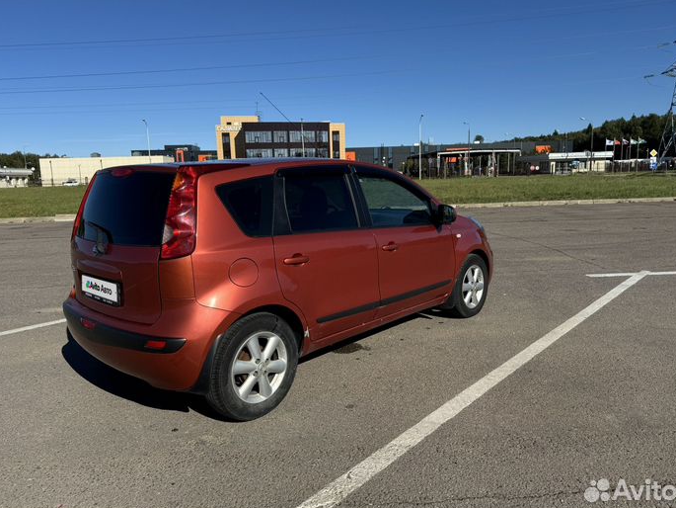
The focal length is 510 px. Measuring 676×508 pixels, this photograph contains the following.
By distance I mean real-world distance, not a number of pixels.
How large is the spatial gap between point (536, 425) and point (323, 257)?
175cm

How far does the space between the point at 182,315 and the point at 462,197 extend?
22066mm

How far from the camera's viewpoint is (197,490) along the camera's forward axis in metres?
2.66

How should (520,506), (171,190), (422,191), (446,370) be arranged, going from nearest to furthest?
(520,506) → (171,190) → (446,370) → (422,191)

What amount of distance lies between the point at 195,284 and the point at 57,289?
5.01 m

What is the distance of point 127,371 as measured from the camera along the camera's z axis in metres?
3.28

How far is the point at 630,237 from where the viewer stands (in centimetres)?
1075

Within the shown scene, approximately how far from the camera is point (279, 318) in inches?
136

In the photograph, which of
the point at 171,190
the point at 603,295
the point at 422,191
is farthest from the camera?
the point at 603,295

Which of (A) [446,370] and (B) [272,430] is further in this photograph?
(A) [446,370]

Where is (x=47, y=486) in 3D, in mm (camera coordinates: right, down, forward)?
(-1513, 1212, 2680)

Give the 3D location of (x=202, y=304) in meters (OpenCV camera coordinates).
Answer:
(-0.80, 0.30, 3.02)

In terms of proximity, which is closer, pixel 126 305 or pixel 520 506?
pixel 520 506

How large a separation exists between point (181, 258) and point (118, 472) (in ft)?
3.99

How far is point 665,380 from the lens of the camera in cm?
383

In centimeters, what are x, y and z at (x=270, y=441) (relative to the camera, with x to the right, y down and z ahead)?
(-41, 113, 312)

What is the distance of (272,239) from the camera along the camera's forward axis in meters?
3.37

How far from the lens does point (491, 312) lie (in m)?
5.66

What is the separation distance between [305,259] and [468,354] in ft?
6.02

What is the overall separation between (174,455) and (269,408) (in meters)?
0.69

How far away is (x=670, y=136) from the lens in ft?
239

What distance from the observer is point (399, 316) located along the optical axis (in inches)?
178
